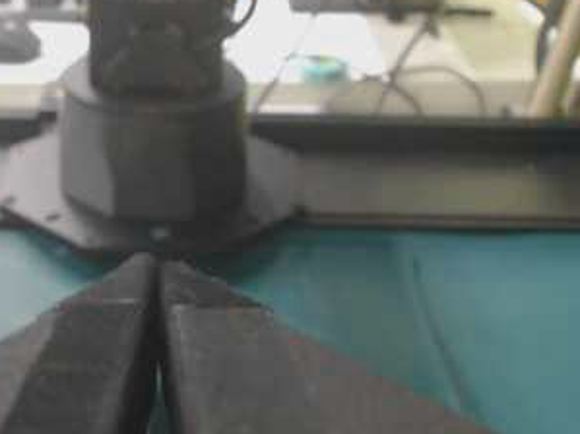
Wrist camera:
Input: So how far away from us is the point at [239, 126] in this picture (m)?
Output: 0.749 metres or so.
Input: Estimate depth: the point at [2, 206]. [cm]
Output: The depth is 76.0 centimetres.
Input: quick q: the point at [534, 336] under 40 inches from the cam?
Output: Yes.
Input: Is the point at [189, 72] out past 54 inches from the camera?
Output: No.
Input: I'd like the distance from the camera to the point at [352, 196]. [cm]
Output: Approximately 83.5 centimetres.
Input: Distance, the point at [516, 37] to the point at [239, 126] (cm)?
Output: Around 82.5 centimetres, point to point.
